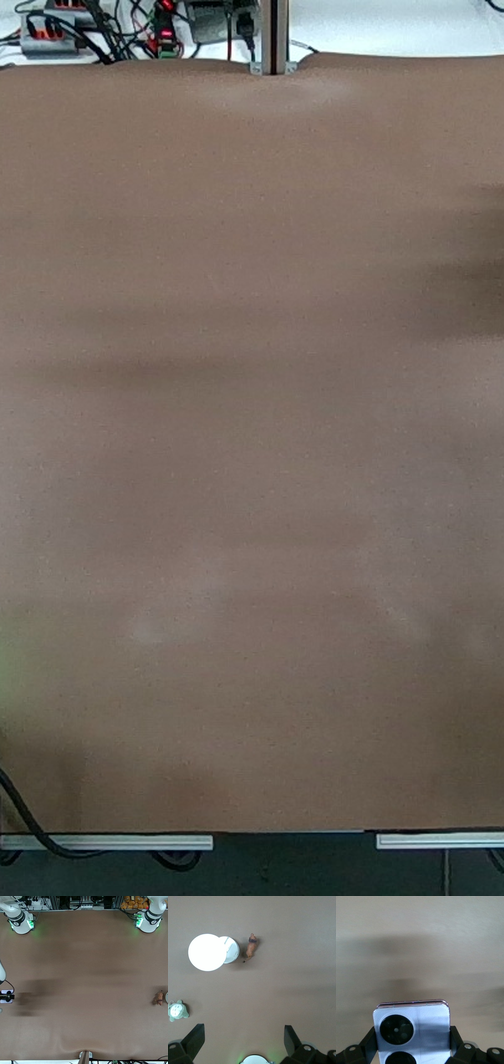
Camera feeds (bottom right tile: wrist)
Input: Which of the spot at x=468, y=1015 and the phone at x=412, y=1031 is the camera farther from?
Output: The spot at x=468, y=1015, by depth.
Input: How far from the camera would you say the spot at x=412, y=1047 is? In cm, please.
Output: It's about 13.1 cm away.
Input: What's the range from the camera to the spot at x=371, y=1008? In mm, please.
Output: 278 mm, roughly.
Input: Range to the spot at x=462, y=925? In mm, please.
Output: Maybe 225 mm.
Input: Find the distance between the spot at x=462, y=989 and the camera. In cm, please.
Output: Somewhere near 25.8 cm.
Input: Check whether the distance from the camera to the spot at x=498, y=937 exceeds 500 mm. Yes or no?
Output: no
